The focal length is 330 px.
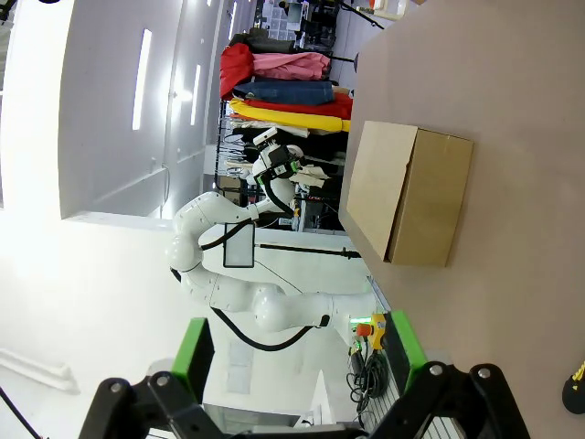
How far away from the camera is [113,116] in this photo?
2583 mm

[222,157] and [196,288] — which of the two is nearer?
[196,288]

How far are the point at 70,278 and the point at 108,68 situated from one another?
1.747 metres

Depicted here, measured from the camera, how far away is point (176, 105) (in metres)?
4.332

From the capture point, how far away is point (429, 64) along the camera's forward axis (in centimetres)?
49.6

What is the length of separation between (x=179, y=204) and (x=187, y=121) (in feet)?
4.490

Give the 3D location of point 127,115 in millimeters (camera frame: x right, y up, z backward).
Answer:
(-1629, 1085, -2851)

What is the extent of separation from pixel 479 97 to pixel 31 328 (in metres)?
3.262

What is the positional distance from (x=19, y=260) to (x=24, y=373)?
4.383 ft

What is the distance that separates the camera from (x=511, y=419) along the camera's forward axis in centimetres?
6.8

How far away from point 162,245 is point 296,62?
142.1 cm

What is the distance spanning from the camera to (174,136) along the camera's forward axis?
14.654ft

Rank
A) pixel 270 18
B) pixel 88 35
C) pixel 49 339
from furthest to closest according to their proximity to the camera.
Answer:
pixel 270 18 > pixel 49 339 > pixel 88 35

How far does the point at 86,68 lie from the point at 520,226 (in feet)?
8.896

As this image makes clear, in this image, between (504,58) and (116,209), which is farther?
(116,209)

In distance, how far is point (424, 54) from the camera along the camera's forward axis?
51.2 cm

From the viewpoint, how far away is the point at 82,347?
216.0cm

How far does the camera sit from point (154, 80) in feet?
11.052

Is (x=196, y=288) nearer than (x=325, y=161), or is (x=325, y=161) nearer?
(x=196, y=288)

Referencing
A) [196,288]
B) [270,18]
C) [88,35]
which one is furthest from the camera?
[270,18]

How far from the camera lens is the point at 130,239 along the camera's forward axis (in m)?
1.922

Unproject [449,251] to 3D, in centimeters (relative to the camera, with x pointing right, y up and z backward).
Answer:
(21.7, -3.6, -42.2)

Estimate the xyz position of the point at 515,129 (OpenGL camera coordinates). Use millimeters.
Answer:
(241, 104, -289)
